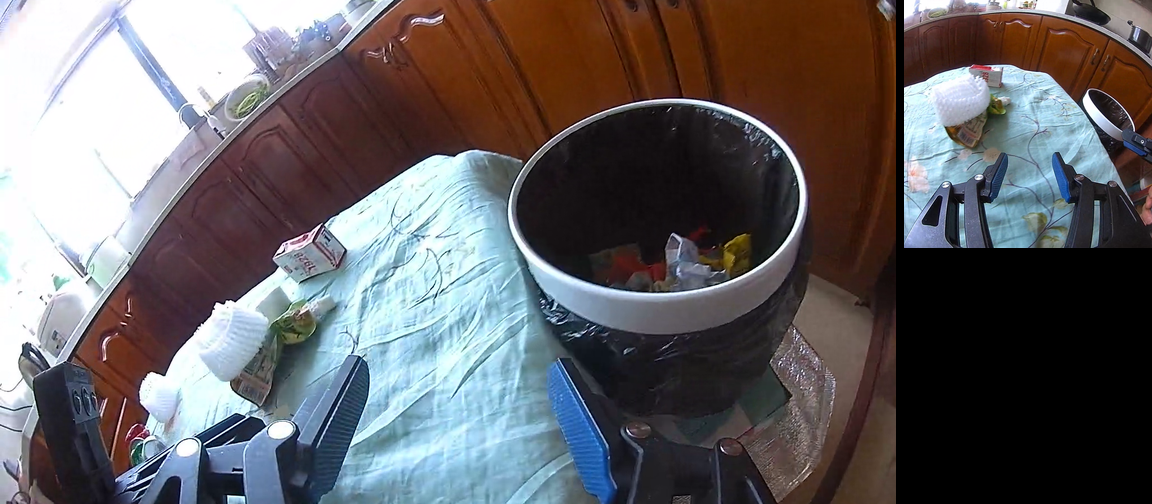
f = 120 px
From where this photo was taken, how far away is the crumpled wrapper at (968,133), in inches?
6.6 inches
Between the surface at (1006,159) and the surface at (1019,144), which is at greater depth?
the surface at (1019,144)
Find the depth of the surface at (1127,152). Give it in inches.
24.7 inches
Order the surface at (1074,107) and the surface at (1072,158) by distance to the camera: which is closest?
the surface at (1072,158)
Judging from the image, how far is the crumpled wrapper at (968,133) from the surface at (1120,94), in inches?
30.1 inches
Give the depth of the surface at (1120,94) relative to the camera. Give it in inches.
20.9 inches
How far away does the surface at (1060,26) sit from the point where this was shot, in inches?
21.1 inches
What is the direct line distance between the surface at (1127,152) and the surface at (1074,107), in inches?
29.8 inches
